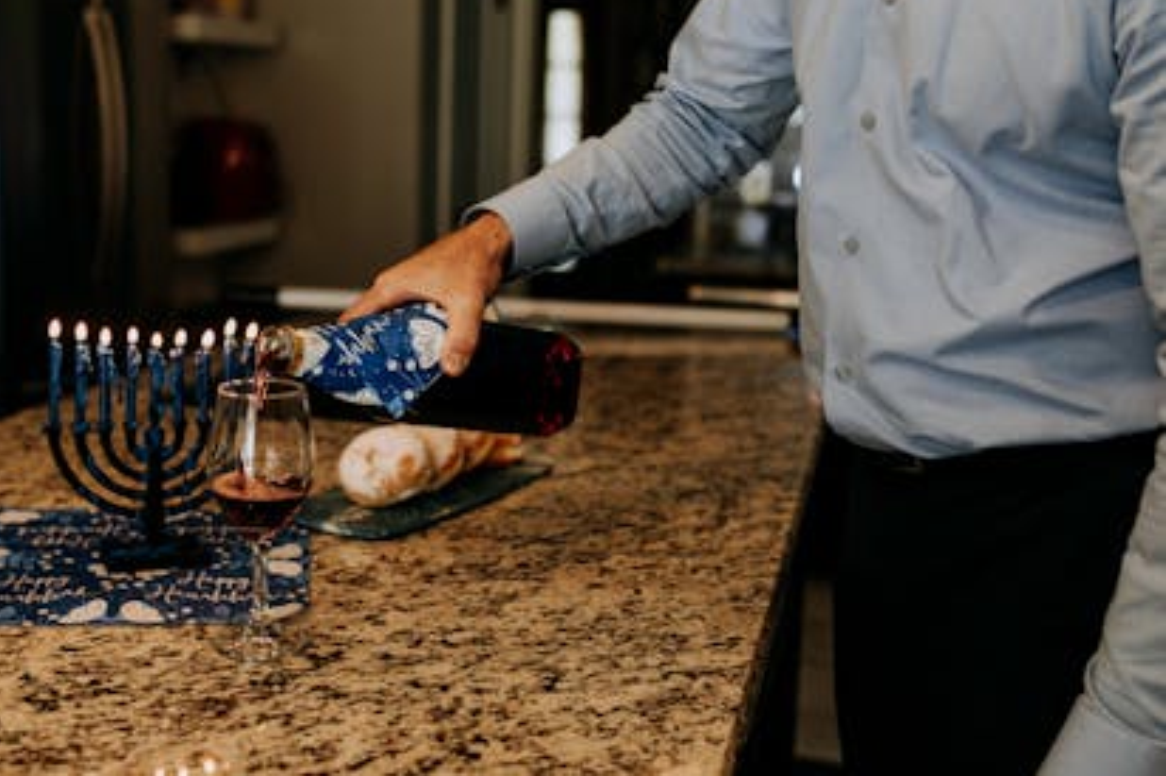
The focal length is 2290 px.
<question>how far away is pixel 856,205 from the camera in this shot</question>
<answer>The depth is 178.0 cm.</answer>
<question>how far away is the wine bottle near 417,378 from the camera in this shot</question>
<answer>The depth is 177.4 cm.</answer>
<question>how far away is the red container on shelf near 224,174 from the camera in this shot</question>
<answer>The depth is 463.0 cm.</answer>
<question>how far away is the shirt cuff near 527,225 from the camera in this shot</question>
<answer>The depth is 191.7 cm.</answer>
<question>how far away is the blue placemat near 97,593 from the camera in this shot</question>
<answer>The depth is 173.6 cm.</answer>
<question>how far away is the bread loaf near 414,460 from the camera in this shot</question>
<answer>The depth is 195.5 cm.</answer>
